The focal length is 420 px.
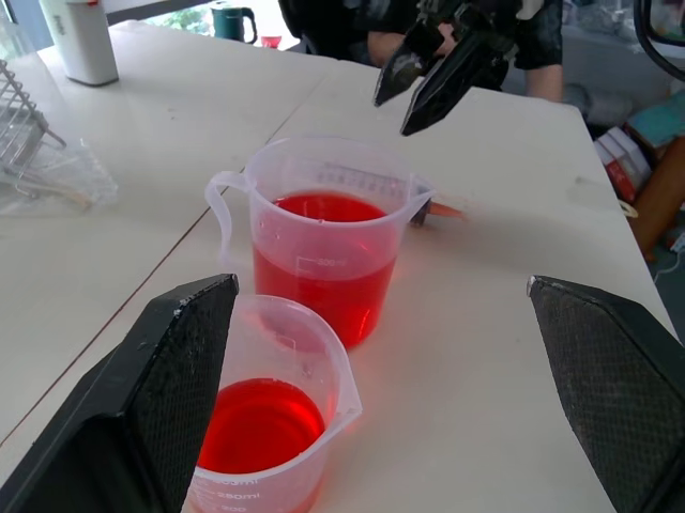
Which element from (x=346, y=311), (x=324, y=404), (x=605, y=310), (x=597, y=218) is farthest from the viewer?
(x=597, y=218)

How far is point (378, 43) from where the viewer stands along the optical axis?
1.05 meters

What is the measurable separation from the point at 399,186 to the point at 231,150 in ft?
0.80

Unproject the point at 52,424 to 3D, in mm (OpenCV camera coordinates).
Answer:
(-38, 22, 55)

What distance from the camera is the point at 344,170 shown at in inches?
10.96

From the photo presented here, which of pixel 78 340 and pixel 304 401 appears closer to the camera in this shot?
pixel 304 401

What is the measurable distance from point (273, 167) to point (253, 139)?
8.71 inches

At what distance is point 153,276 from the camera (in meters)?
0.30

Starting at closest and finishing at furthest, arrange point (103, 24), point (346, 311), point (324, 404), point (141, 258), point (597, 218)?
point (324, 404)
point (346, 311)
point (141, 258)
point (597, 218)
point (103, 24)

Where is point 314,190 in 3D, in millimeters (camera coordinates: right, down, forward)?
(-20, -46, 285)

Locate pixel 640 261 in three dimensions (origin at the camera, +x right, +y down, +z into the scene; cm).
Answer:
(26.9, 0.2, 37.8)

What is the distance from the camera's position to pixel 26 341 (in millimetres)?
247

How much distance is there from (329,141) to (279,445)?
0.18m

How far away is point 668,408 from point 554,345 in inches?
1.21

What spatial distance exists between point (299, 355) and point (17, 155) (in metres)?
0.30

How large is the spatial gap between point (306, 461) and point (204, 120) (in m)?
0.43

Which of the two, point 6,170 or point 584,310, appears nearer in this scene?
point 584,310

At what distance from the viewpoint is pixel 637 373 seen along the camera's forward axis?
0.06 meters

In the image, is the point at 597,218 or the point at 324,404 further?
the point at 597,218

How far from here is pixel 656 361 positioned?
61 millimetres

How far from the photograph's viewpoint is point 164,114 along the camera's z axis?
478 millimetres

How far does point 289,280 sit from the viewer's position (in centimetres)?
23.5

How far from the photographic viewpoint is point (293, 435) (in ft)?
0.68
